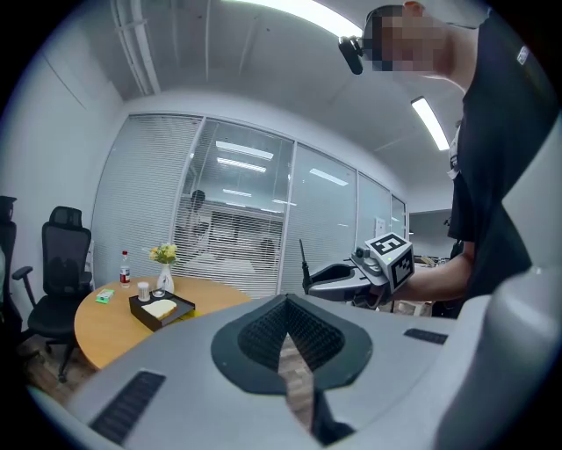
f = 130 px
The estimated depth of the spot at pixel 241,134 from the camera is 1285 millimeters.
The distance from the camera to the spot at pixel 368,272 is 200 millimeters.
Going straight from the spot at pixel 292,144 to the spot at pixel 368,272 covers 1688 millimeters.
In camera coordinates, the spot at pixel 383,157 has a depth of 2252 millimeters.
The camera sees the spot at pixel 177,134 at a depth of 1040 millimeters.
